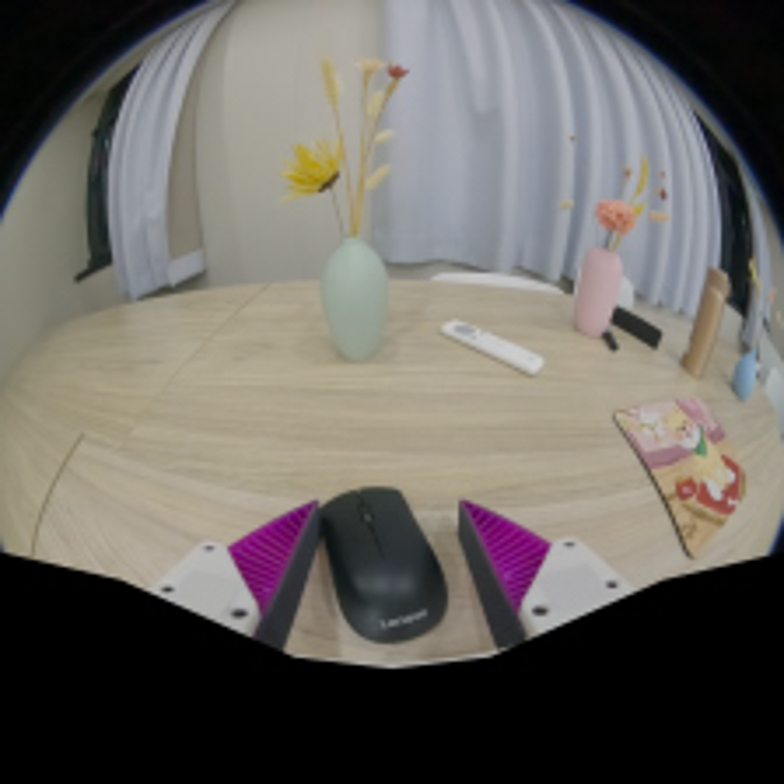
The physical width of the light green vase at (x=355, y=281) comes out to 6.4 centimetres.
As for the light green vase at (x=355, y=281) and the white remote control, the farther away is the white remote control.
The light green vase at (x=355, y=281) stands 12.9 centimetres high.
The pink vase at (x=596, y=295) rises 13.9 centimetres from the table.
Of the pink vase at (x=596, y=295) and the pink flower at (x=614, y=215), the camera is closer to the pink flower.
